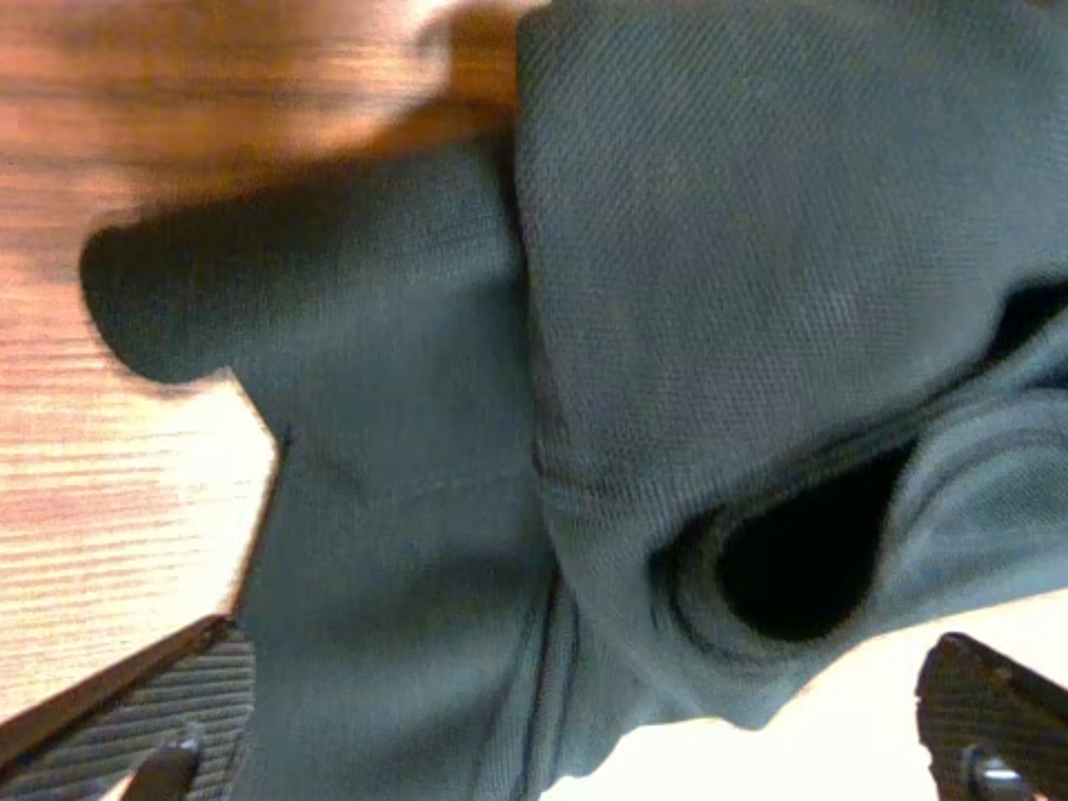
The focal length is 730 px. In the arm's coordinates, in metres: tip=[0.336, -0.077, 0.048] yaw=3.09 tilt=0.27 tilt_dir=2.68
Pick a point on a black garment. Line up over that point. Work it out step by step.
Black garment: pixel (788, 379)
Spot straight below the gripper: (565, 596)
Error right in the picture ≈ 0.023 m
Error up in the picture ≈ 0.038 m
Picture right, in the arm's axes = (cos(yaw), sin(yaw)) = (cos(3.09), sin(3.09)) = (-0.999, 0.052)
Picture up, in the arm's axes = (-sin(yaw), cos(yaw)) = (-0.052, -0.999)
Move = error right * picture right + error up * picture up = 0.023 * (-0.999, 0.052) + 0.038 * (-0.052, -0.999) = (-0.025, -0.037) m
New position = tip + move = (0.336, -0.077) + (-0.025, -0.037) = (0.311, -0.114) m
Distance to move = sqrt((-0.025)^2 + (-0.037)^2) = 0.045 m
Lined up before the move (within 0.02 m)? 0.045 >= 0.02, so no
